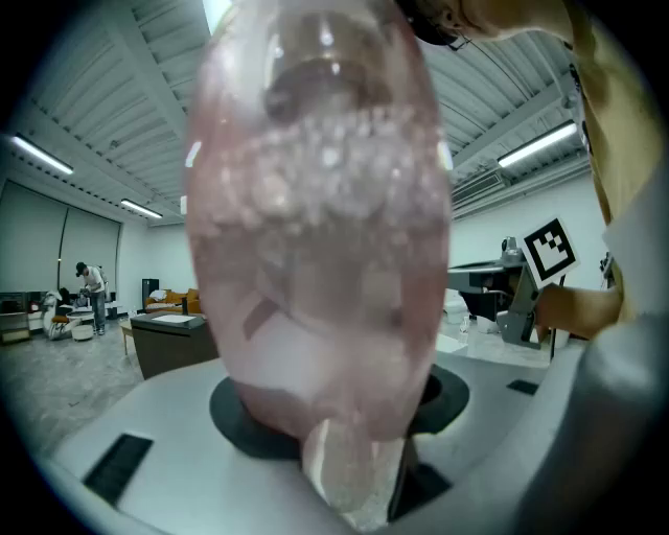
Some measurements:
* **distance camera to the spot at (481, 237) (metres):** 2.91
* **distance from camera to the spot at (460, 316) (metres):** 2.80
* **depth to the spot at (458, 139) (metres):** 1.44
* **est. distance the spot at (453, 159) to the spot at (458, 139) (metres):** 0.40
